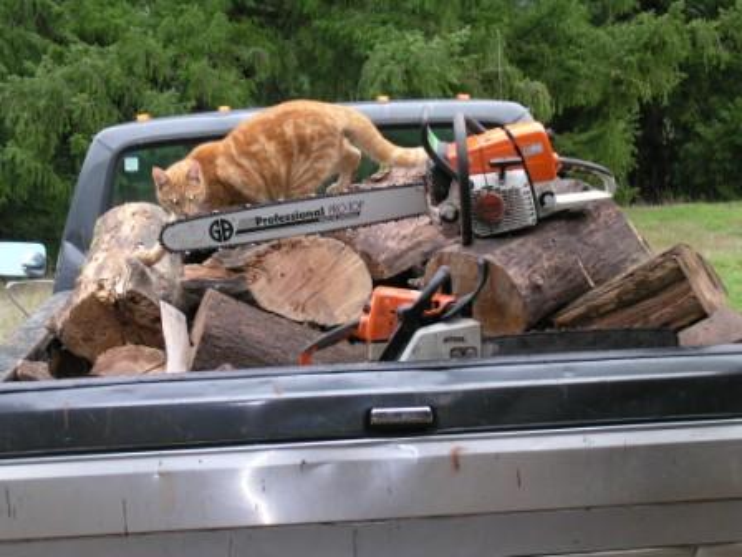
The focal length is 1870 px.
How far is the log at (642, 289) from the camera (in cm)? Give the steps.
Endpoints: (559, 329), (699, 253)
Real size ≈ 36.2 cm
Size in pixels = √((699 - 559)² + (329 - 253)²) = 159 px
Depth = focal length × real size / size in pixels = 1870 × 36.2 / 159 = 425.7 cm
